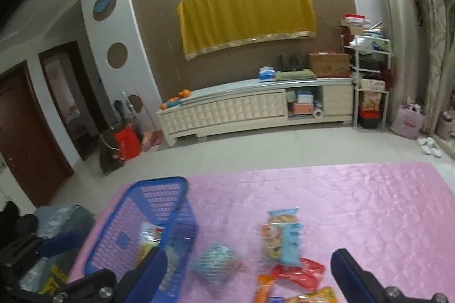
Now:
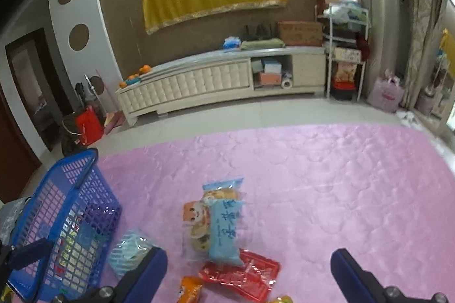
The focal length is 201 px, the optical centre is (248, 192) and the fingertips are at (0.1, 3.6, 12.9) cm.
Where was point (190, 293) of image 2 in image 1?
[267, 285]
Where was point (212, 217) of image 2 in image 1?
[283, 234]
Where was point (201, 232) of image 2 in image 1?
[275, 244]
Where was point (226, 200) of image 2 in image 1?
[292, 223]
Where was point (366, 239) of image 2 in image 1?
[382, 250]
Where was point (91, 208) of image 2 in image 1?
[177, 225]
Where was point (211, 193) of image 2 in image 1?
[278, 218]
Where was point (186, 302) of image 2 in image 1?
[264, 291]
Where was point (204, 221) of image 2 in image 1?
[278, 237]
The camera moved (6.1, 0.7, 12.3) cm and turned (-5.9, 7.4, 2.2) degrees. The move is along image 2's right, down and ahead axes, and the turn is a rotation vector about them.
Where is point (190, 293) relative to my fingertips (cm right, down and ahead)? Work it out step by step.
Same point in image 1: (267, 285)
Lens distortion: too large to triangulate
Estimated depth ≈ 20.4 cm
Right of the camera ≈ -6.7 cm
Down from the camera ≈ 11.7 cm
Offset = (right, down, depth) - fingertips = (-6.7, 11.7, 20.4) - (0.1, 3.6, 12.9) = (-6.8, 8.1, 7.5) cm
Would closing now pinch that exact spot? no
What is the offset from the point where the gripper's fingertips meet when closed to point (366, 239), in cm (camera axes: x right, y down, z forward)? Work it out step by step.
Same point in image 1: (382, 250)
Lens distortion: too large to triangulate
Estimated depth ≈ 22.9 cm
Right of the camera ≈ 15.7 cm
Down from the camera ≈ 6.2 cm
Offset = (right, down, depth) - fingertips = (15.7, 6.2, 22.9) - (0.1, 3.6, 12.9) = (15.6, 2.6, 10.0) cm
Would closing now pinch that exact spot? no
